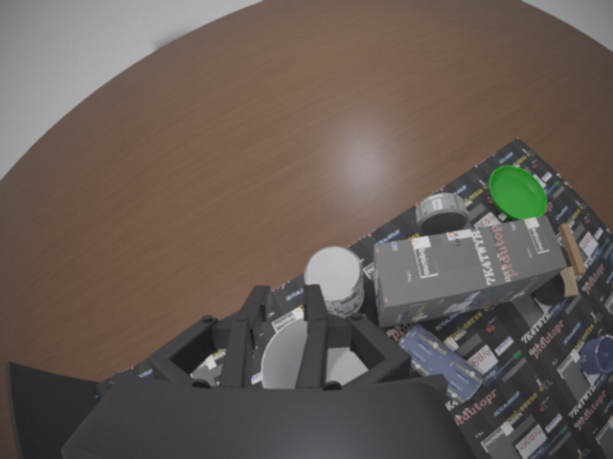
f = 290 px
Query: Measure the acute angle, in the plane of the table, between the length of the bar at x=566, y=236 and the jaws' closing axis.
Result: About 90 degrees.
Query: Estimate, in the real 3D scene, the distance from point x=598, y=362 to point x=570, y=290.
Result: About 14.1 cm.
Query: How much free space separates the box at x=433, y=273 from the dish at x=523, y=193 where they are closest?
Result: About 5.9 cm.
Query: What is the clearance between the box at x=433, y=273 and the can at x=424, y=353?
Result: About 0.6 cm.
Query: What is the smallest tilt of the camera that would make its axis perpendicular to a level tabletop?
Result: About 32 degrees.
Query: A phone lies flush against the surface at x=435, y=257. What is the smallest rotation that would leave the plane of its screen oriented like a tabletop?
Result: About 0 degrees.
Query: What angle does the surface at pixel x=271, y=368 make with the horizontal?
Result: About 87 degrees.
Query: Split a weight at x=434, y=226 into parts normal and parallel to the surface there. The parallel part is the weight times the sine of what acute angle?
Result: About 90 degrees.
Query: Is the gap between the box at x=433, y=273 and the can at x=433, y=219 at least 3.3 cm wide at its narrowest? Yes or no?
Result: Yes.
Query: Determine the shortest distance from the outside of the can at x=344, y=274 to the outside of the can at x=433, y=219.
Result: About 12.5 cm.
